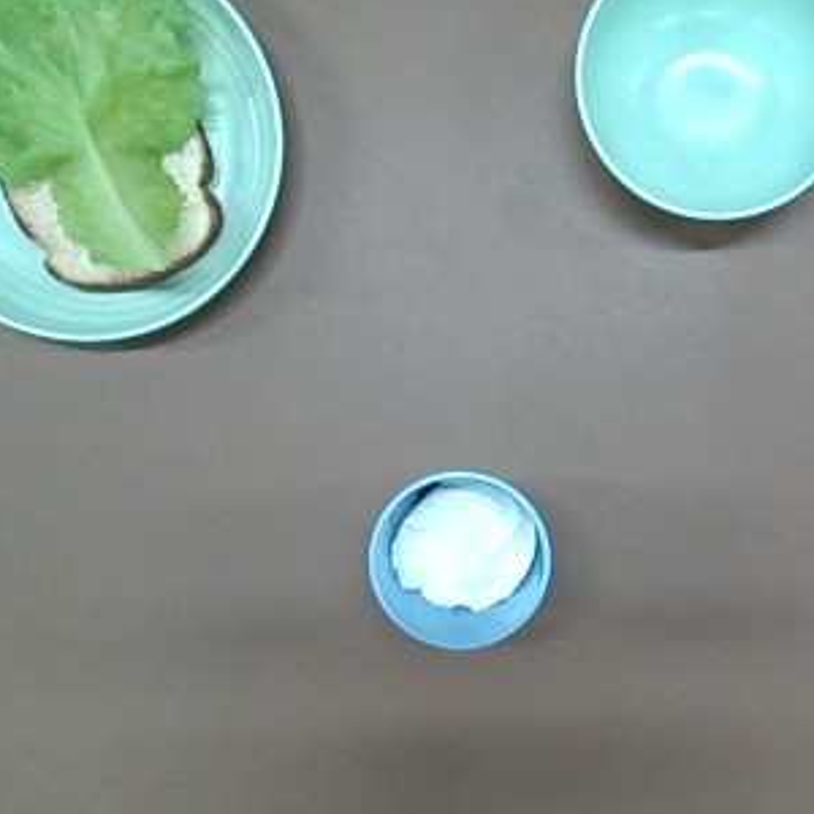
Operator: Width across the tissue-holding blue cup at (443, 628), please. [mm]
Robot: 92 millimeters wide.
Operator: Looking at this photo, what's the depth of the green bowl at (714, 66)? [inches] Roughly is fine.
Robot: It's about 21 inches away.
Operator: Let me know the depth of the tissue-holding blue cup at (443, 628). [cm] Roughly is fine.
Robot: It's about 54 centimeters away.
